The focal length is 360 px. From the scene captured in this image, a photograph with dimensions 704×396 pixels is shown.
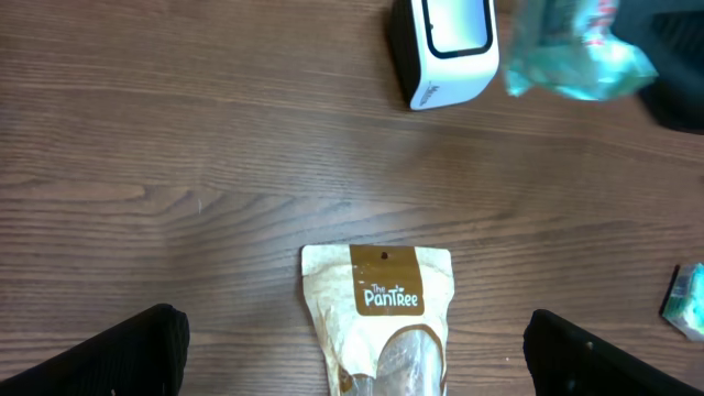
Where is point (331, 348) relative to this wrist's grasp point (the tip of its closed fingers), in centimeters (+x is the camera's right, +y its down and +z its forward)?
(-1.8, 9.2, 20.5)

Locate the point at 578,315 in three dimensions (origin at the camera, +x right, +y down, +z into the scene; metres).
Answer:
(0.250, 0.130, 0.396)

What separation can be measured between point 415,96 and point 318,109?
0.325ft

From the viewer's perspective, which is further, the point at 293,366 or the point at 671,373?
the point at 671,373

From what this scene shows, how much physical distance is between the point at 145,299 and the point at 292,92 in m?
0.23

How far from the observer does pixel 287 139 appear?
0.35 meters

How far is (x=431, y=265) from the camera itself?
0.35m

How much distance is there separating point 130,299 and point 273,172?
161 millimetres

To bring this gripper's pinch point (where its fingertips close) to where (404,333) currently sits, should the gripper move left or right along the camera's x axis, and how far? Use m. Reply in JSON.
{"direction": "right", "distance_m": 0.045}

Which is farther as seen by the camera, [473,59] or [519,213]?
[519,213]

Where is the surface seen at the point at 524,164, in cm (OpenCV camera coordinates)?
(19.8, -4.1, 41.5)

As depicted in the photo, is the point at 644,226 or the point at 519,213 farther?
the point at 644,226

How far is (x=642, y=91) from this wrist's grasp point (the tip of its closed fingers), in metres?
0.20

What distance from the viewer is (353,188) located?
35.9 centimetres

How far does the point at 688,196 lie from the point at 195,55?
62.6 centimetres

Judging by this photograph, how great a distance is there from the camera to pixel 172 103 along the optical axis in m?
0.33

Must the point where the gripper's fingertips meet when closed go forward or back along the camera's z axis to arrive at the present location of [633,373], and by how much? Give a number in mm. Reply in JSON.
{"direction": "back", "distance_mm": 33}

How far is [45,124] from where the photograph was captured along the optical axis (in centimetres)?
30.2

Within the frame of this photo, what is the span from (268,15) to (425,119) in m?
0.20

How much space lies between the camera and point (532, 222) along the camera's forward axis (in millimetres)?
403

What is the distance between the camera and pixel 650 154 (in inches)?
18.41

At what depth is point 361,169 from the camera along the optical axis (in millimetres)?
365

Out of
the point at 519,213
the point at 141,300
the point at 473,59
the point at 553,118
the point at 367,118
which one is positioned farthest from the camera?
the point at 553,118

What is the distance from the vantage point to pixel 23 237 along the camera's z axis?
0.931 ft

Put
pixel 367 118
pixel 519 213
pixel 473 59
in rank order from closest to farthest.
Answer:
pixel 473 59
pixel 367 118
pixel 519 213

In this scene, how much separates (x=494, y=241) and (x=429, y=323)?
12.2cm

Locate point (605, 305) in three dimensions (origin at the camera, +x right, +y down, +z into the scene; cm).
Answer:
(28.9, 12.2, 40.7)
